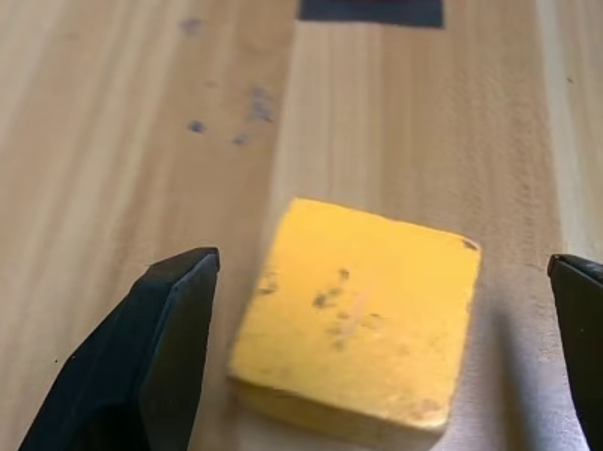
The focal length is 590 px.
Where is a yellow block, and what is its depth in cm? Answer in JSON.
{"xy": [357, 325], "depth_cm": 10.4}
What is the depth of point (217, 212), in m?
0.16
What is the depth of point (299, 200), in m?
0.12
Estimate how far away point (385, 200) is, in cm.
16.3
